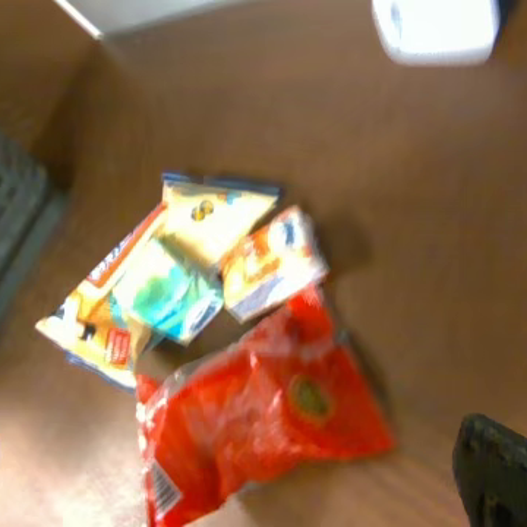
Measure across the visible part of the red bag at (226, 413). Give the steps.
Actual span ≈ 13.4 cm
Endpoints: (141, 444), (356, 367)
Apparent span = √((356 - 141)² + (444 - 367)²) = 228 px
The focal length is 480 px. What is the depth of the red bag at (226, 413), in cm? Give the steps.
Distance from the camera = focal length · actual span / apparent span = 480 · 13.4 / 228 = 28.2 cm
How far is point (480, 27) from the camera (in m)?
0.313
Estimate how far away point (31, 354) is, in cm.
54.9
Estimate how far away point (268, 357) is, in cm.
27.8
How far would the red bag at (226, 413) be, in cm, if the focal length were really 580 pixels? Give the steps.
Distance from the camera = focal length · actual span / apparent span = 580 · 13.4 / 228 = 34.1 cm
